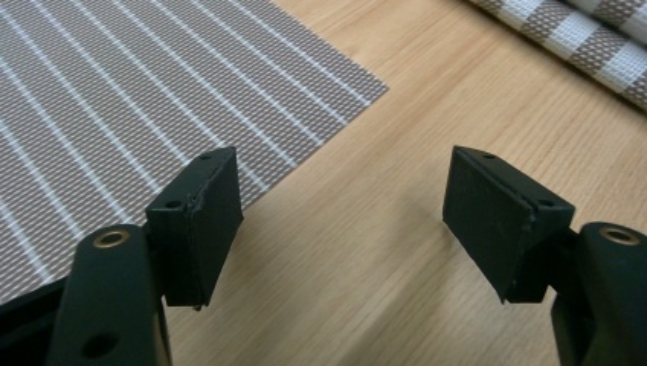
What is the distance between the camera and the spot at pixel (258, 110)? About 16.6 centimetres
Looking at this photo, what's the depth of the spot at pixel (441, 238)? About 14.2 centimetres
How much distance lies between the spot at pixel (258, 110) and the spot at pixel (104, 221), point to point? About 8.5 centimetres
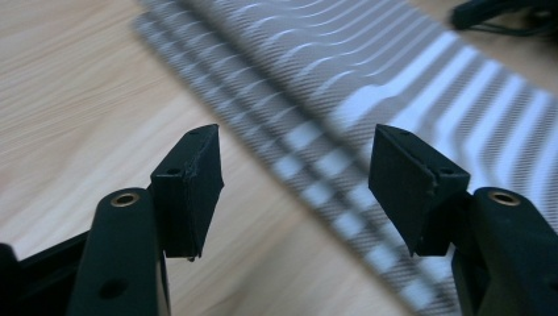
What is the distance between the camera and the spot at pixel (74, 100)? About 18.6 centimetres
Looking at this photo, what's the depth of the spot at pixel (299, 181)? About 17.8 centimetres
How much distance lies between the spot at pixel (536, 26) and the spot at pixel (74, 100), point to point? About 40.4 centimetres
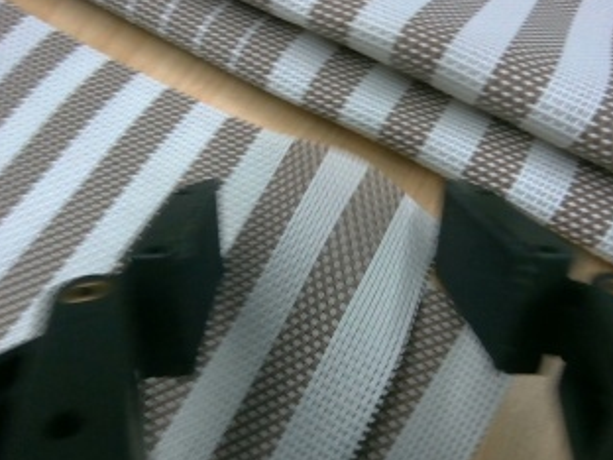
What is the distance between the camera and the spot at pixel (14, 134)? About 13.1 centimetres
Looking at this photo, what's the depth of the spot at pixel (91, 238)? About 11.4 centimetres
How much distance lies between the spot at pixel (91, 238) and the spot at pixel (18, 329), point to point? About 2.8 centimetres
